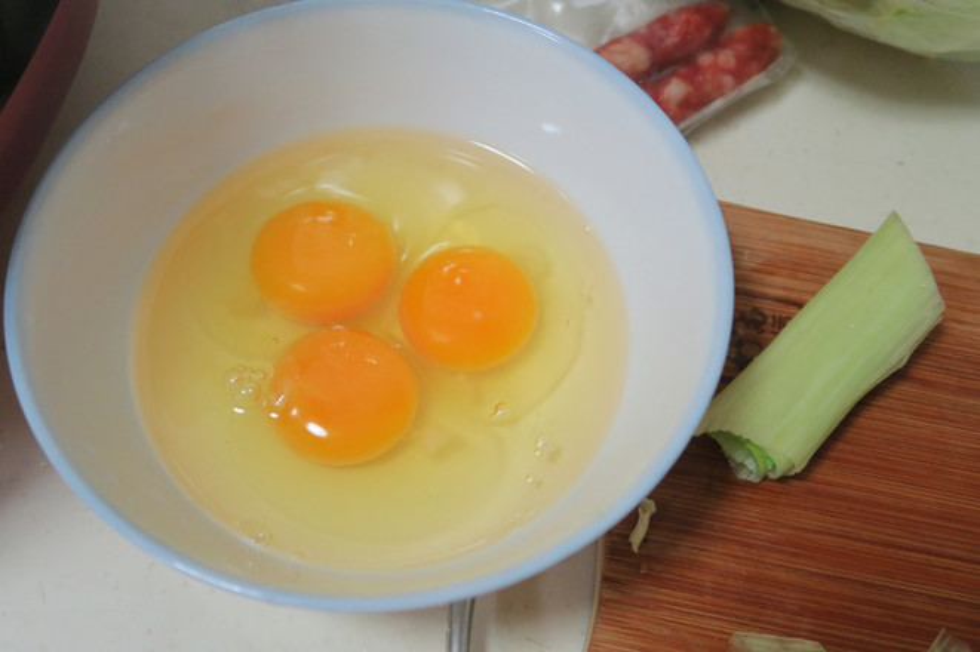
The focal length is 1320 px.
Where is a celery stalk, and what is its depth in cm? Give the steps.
Position in the image: (828, 359)
Opposite edges: (730, 463), (919, 252)
Size in the image = √((919 - 730)² + (463 - 252)²) = 283 px
Physical size ≈ 7.9 cm
Depth = focal length · physical size / size in the image = 1320 · 7.9 / 283 = 36.8 cm
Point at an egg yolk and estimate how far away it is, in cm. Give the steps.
Position in the image: (343, 396)
Opposite edges: (270, 394), (417, 399)
Size in the image = √((417 - 270)² + (399 - 394)²) = 147 px
Physical size ≈ 4.0 cm
Depth = focal length · physical size / size in the image = 1320 · 4.0 / 147 = 35.9 cm
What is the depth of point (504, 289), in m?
0.378
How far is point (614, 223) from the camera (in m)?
0.376
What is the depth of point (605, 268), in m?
0.377
